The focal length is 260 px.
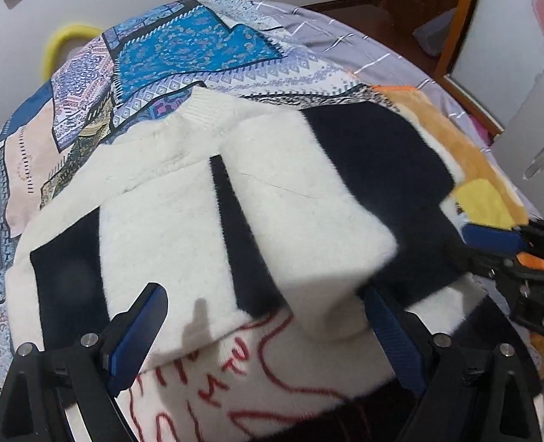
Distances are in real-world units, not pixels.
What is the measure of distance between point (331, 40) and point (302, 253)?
0.448 m

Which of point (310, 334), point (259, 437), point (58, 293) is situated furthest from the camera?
point (58, 293)

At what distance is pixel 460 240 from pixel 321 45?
1.360 ft

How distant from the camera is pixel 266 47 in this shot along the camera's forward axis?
1.155 feet

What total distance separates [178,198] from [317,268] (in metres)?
0.111

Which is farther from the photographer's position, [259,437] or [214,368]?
[214,368]

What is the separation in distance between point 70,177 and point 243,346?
0.345 metres

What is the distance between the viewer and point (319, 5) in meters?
1.343

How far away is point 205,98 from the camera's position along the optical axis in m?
0.222

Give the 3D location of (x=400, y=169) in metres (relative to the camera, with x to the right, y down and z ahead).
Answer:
(0.086, -0.034, 0.155)

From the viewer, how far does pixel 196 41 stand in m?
0.383

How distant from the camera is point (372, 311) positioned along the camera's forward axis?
104 mm

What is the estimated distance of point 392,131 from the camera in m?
0.175

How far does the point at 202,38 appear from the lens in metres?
0.383

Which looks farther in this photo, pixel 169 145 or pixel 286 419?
pixel 169 145

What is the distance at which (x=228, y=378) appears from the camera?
126 millimetres

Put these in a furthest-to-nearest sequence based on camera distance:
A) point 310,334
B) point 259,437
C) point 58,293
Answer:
point 58,293, point 310,334, point 259,437

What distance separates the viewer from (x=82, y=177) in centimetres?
20.5

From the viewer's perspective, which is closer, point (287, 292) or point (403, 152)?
point (287, 292)

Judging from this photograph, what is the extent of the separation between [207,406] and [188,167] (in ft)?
0.532

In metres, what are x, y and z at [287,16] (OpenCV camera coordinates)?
(0.035, -0.422, 0.416)

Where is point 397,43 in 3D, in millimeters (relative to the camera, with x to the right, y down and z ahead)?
(799, -1110, 1213)

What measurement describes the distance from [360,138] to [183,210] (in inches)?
5.21
